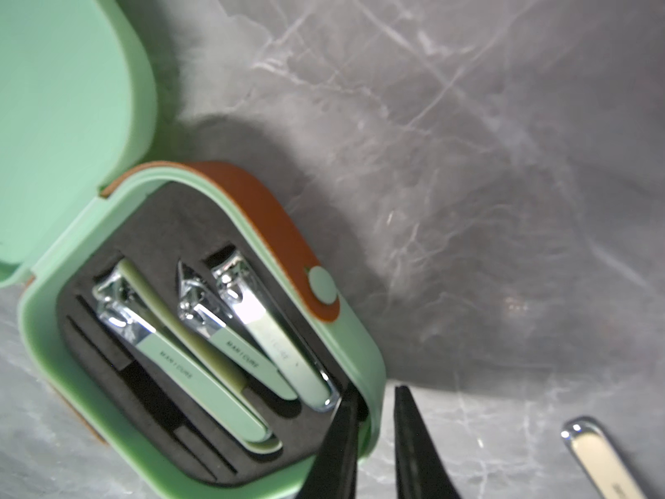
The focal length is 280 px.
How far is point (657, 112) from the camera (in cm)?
7.1
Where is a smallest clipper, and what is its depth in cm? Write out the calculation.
Location: (239, 286)
Opposite edges: (222, 263), (327, 410)
Size in pixels = sqrt((327 - 222)**2 + (410 - 263)**2) = 181 px
Physical size ~ 5.7 cm
Depth = focal length * physical size / size in pixels = 280 * 5.7 / 181 = 8.8 cm
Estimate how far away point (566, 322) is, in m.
0.090
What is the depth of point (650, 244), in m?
0.080
